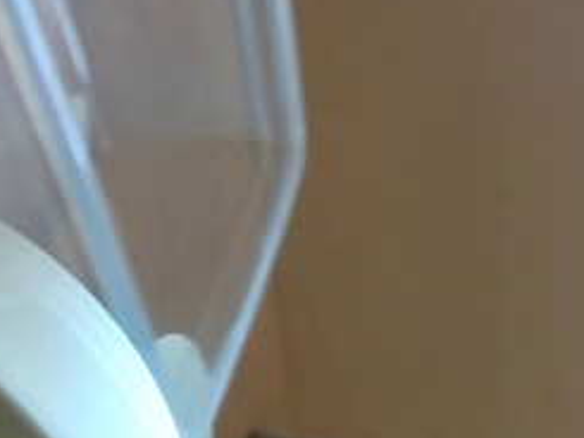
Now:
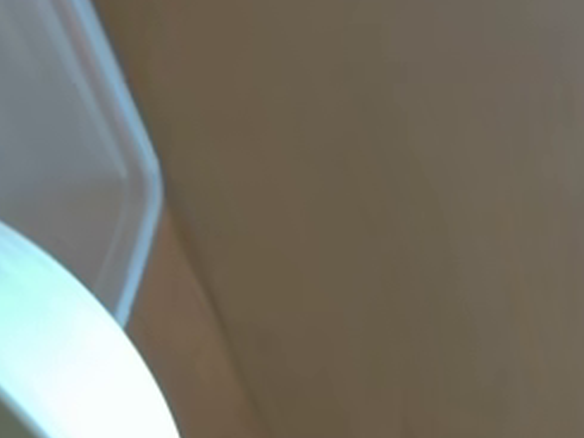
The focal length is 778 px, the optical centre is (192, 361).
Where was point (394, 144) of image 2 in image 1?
[504, 145]
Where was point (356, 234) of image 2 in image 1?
[440, 229]
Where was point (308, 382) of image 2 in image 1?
[352, 367]
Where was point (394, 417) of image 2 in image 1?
[430, 416]
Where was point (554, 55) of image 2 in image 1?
out of view
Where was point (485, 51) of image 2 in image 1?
out of view
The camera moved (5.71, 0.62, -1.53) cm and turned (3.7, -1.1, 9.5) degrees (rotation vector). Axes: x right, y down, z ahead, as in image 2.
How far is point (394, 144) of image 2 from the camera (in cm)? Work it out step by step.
Match in image 1: (504, 145)
Lens distortion: small
With the camera's turn undone = (504, 145) rotated by (-3.7, 1.1, -9.5) degrees = (480, 148)
Shift in x = 480 − 394 = 86 px
Pixels from centre = 480 − 192 = 288 px
Depth = (focal length × move right − pixels from centre × move ahead) / shift = (778 × 5.71 − 288 × (-1.53)) / 86 = (4442.38 − (-440.64)) / 86 = 4883.02 / 86 = 56.8 cm
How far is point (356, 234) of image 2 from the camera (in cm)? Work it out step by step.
Match in image 1: (440, 229)
Lens distortion: small
With the camera's turn undone = (440, 229) rotated by (-3.7, 1.1, -9.5) degrees = (433, 239)
Shift in x = 433 − 356 = 77 px
Pixels from centre = 433 − 192 = 241 px
Depth = (focal length × move right − pixels from centre × move ahead) / shift = (778 × 5.71 − 241 × (-1.53)) / 77 = (4442.38 − (-368.73)) / 77 = 4811.11 / 77 = 62.5 cm
